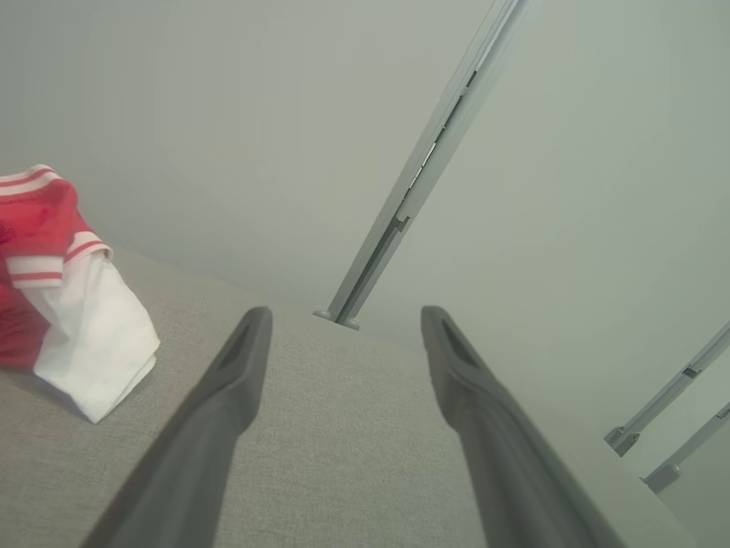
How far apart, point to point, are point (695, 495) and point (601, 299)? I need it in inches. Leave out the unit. 23.5
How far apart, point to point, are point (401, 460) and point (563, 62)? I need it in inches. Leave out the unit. 28.5
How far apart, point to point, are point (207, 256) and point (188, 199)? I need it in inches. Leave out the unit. 4.4
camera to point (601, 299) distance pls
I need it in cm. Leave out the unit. 90.2
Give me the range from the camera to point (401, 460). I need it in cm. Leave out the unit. 31.5
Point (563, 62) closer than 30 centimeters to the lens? No.
